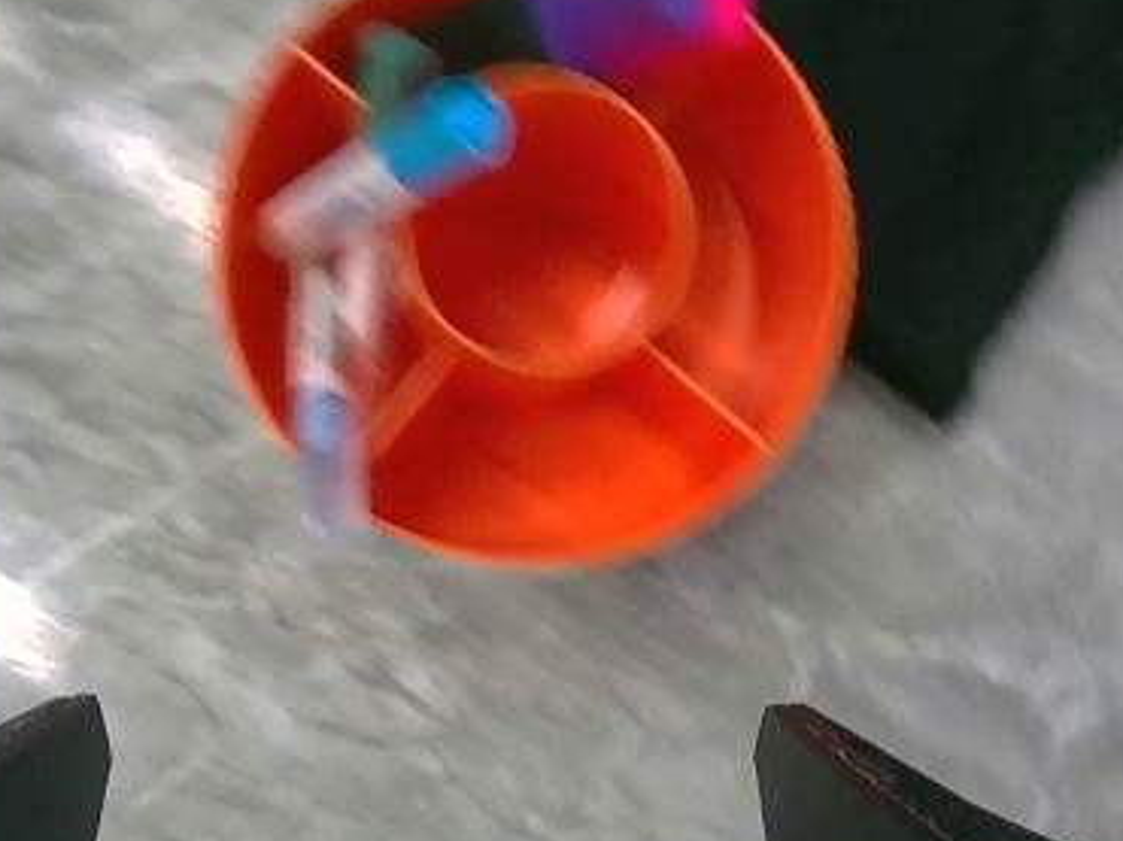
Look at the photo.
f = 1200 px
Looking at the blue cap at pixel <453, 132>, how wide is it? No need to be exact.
approx. 2 cm
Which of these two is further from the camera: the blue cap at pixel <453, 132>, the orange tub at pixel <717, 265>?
the orange tub
